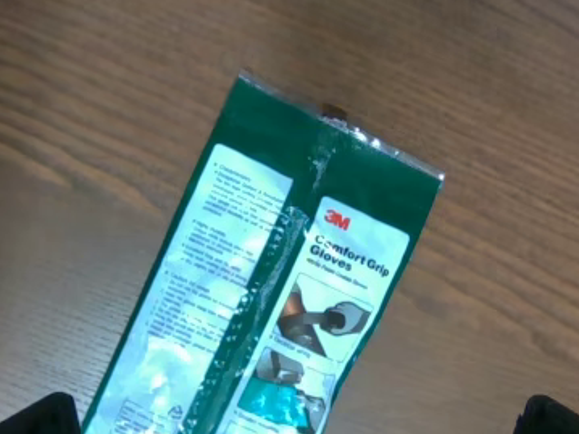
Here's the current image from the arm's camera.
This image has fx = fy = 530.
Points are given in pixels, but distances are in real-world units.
The straight-line distance between the point at (x=276, y=146) and the point at (x=128, y=267) is 4.5 inches.
The direct distance between the point at (x=23, y=373) and the point at (x=574, y=15) works out to 16.0 inches.
The point at (x=295, y=175) has a depth from the camera of 12.2 inches.
In this image, the depth of the point at (x=423, y=26) is roughly 12.8 inches.
From where the picture was taken, the point at (x=128, y=267) is about 12.4 inches away.
The camera sees the point at (x=478, y=320) at a depth of 12.9 inches.
Going straight from the point at (x=478, y=320) to the point at (x=423, y=26) covers 7.3 inches.
The depth of the point at (x=23, y=373) is 12.2 inches.
